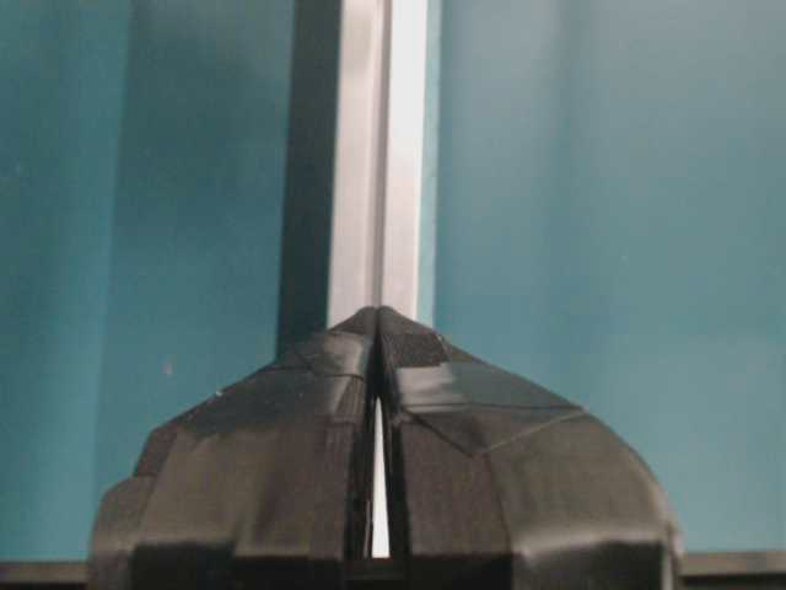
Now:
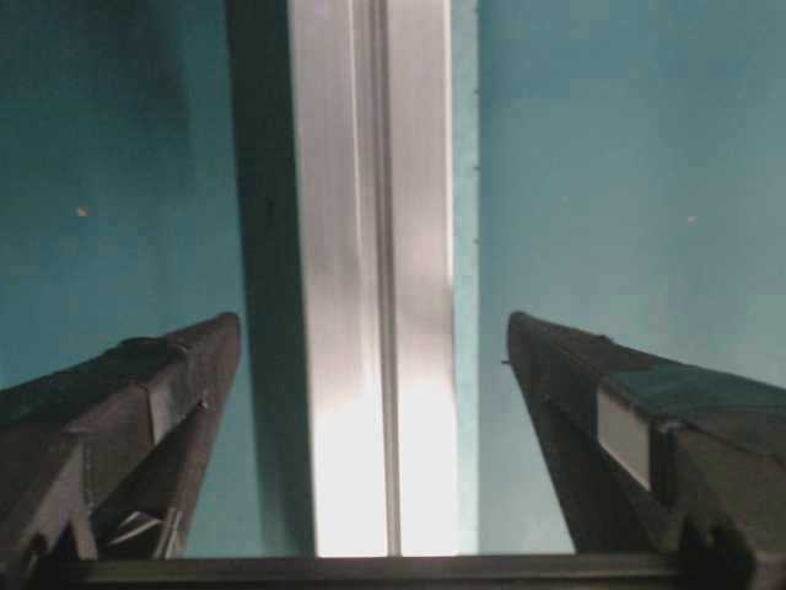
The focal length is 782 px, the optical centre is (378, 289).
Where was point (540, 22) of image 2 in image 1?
[473, 267]
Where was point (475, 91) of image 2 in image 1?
[432, 305]
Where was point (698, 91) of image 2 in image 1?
[570, 315]
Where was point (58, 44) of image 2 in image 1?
[174, 256]
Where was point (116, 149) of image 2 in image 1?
[200, 323]
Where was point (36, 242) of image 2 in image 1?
[135, 379]
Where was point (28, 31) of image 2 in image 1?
[157, 247]
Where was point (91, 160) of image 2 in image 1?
[182, 328]
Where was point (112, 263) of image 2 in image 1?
[184, 397]
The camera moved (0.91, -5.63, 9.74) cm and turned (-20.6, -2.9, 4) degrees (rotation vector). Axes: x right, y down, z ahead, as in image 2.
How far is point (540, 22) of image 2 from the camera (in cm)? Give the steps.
Match in image 1: (473, 267)
Lens distortion: small
Without the rotation = (473, 267) rotated by (20.6, 2.9, -4) degrees = (511, -41)
Shift in y = -41 - 22 = -63 px
Pixels from centre = -41 - 289 = -330 px
Depth = (focal length × move down - pixels from centre × move ahead) / shift = (782 × (-5.63) - (-330) × 9.74) / (-63) = (-4402.66 - (-3214.2)) / (-63) = -1188.46 / (-63) = 18.9 cm
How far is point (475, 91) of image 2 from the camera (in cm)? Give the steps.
Match in image 1: (432, 305)
Lens distortion: small
Without the rotation = (432, 305) rotated by (20.6, 2.9, -4) degrees = (468, 7)
Shift in y = 7 - 91 = -84 px
Pixels from centre = 7 - 289 = -282 px
Depth = (focal length × move down - pixels from centre × move ahead) / shift = (782 × (-5.63) - (-282) × 9.74) / (-84) = (-4402.66 - (-2746.68)) / (-84) = -1655.98 / (-84) = 19.7 cm
